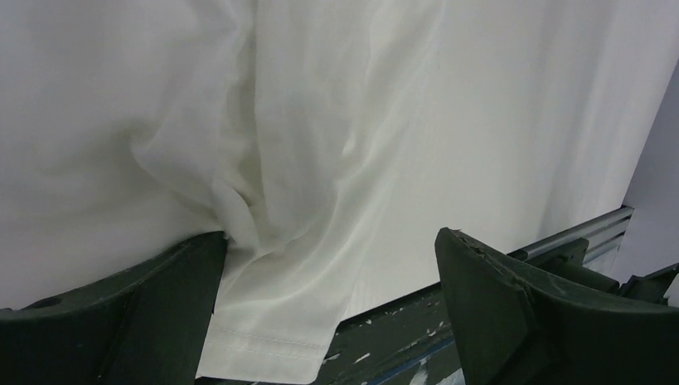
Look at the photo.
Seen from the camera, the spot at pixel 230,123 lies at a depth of 13.7 cm.
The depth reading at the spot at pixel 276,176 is 15.0 cm.
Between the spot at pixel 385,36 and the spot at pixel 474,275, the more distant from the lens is the spot at pixel 385,36.
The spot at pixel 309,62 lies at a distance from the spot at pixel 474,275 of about 10.1 cm.
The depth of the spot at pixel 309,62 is 14.4 cm.
